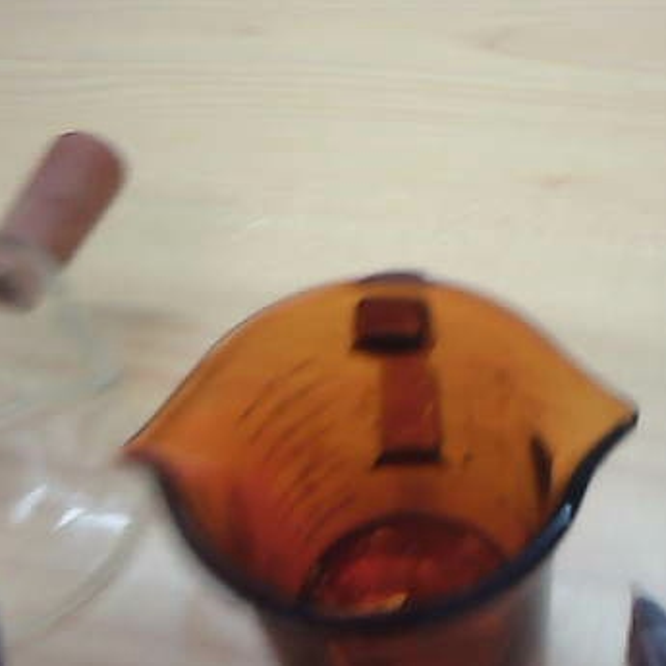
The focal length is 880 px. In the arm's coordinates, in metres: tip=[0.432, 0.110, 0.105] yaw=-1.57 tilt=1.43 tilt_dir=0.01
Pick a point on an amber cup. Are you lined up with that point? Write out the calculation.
Amber cup: at (375, 458)
Where the gripper would land if it went straight down: (322, 640)
Gap right in the picture ≈ 0.000 m
Gap up in the picture ≈ 0.055 m
Picture right, in the arm's axes = (cos(yaw), sin(yaw)) = (cos(-1.57), sin(-1.57)) = (0.001, -1.000)
Picture up, in the arm's axes = (-sin(yaw), cos(yaw)) = (1.000, 0.001)
Move = gap right · picture right + gap up · picture up = 0.000 · (0.001, -1.000) + 0.055 · (1.000, 0.001) = (0.055, 0.000) m
New position = tip + move = (0.432, 0.110) + (0.055, 0.000) = (0.487, 0.110) m
Length of the move = √(0.055² + 0.000²) = 0.055 m
Lined up (within 0.02 m)? 0.055 ≥ 0.02, so no
